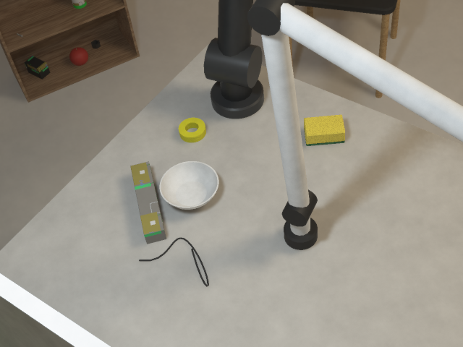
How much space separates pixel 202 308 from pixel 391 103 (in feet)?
5.96

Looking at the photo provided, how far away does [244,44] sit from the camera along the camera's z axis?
1624 millimetres

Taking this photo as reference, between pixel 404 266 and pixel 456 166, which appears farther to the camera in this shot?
pixel 456 166

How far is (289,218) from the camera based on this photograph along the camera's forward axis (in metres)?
1.42

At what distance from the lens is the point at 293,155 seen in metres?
1.28

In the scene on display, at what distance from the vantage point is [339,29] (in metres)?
3.32

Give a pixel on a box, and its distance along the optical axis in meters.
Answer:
(147, 203), 1.555 meters

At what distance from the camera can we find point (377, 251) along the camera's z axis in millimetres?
1467

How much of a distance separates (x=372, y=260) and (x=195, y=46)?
207.4 centimetres

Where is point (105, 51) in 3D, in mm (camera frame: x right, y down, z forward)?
(-579, -563, 3353)

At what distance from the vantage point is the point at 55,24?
3.06 metres

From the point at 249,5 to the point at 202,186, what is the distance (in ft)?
1.34

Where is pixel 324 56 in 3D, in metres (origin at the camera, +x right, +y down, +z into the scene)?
(0.132, -0.167, 1.035)

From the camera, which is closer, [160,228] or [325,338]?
[325,338]

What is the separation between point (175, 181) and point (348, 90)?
1616 millimetres

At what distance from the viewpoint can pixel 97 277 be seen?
1.49m

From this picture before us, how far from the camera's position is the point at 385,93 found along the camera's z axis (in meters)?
1.00

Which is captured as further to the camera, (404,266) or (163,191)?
(163,191)
